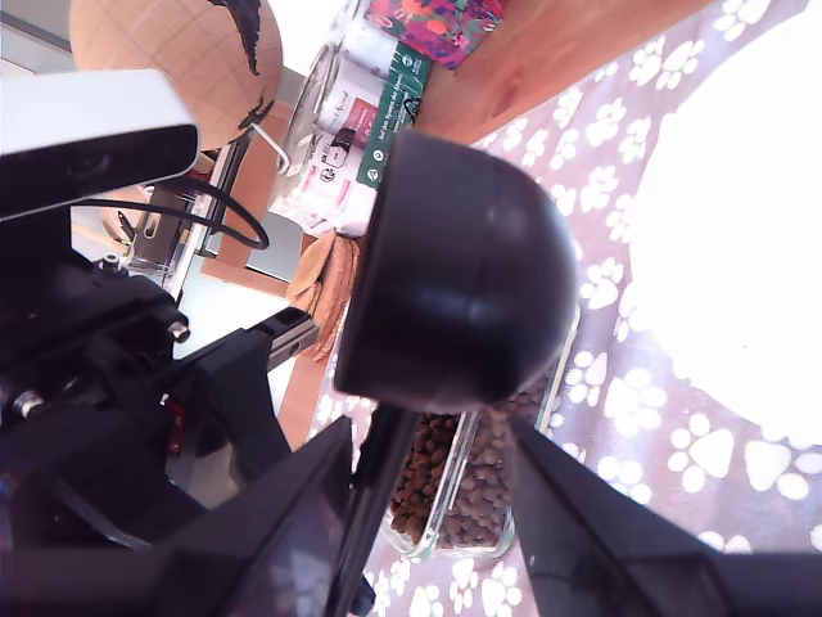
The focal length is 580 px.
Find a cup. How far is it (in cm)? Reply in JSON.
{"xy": [456, 270], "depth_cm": 8.1}
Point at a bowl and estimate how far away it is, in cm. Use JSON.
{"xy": [745, 232], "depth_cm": 27.4}
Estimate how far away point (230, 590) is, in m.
0.068
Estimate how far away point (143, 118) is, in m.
0.152
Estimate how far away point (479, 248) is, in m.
0.082
